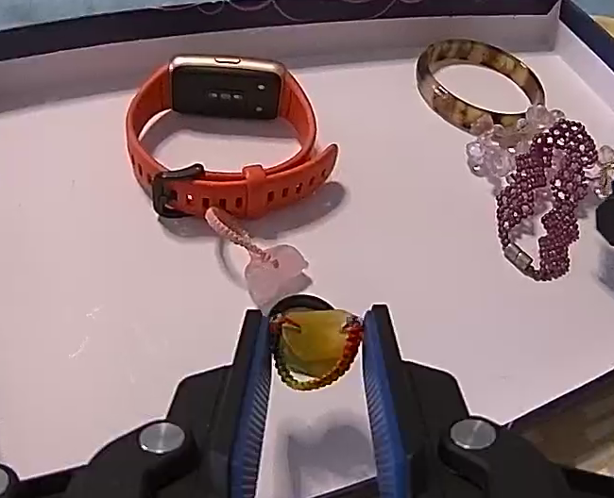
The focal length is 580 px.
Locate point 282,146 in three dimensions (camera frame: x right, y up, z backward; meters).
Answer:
(-0.009, 0.038, -0.212)

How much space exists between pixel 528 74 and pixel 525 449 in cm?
22.1

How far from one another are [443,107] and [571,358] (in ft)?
0.386

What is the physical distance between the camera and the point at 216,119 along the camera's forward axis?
21.7 cm

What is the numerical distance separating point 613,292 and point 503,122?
0.084 meters

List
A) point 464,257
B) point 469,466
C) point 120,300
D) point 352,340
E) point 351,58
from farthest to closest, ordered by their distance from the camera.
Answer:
point 351,58
point 464,257
point 120,300
point 352,340
point 469,466

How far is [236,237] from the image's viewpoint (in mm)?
166

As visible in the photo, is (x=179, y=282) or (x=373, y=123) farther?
(x=373, y=123)

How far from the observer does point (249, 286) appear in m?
0.170

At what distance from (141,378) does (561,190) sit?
0.163 meters

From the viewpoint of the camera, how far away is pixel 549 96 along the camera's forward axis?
0.856 feet

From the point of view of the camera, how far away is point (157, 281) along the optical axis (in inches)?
6.72

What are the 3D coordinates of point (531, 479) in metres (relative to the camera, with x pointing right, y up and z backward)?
(0.031, -0.033, -0.072)

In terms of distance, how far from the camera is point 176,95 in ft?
0.679

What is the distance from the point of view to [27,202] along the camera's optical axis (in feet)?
0.593

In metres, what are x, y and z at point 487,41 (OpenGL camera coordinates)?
(0.093, 0.104, -0.274)

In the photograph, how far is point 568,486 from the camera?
7.6cm

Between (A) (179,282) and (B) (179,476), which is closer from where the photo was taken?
(B) (179,476)

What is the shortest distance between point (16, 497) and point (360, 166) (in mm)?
168

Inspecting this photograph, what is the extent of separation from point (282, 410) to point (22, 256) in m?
0.093

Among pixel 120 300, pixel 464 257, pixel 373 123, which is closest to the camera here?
pixel 120 300

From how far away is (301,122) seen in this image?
203mm

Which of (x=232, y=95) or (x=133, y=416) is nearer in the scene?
(x=133, y=416)
